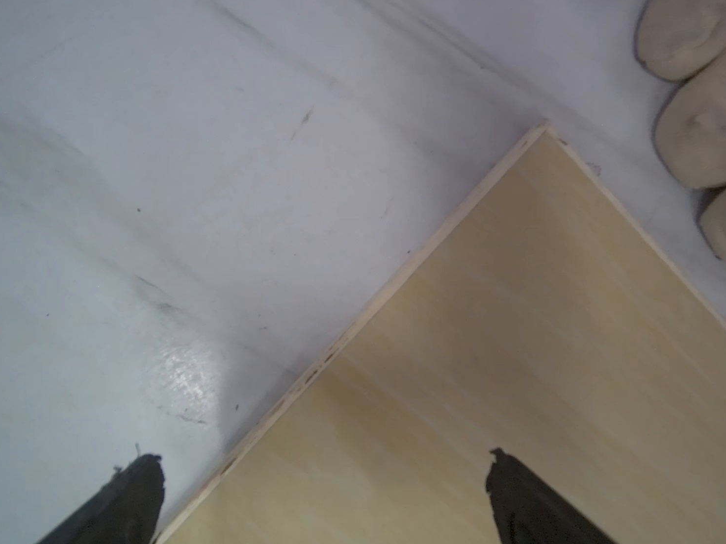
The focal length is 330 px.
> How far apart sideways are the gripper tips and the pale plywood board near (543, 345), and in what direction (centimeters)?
That's 8.4cm to the right.
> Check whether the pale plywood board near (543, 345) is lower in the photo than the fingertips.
No.
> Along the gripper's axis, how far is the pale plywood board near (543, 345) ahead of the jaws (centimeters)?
Estimated 4.5cm.
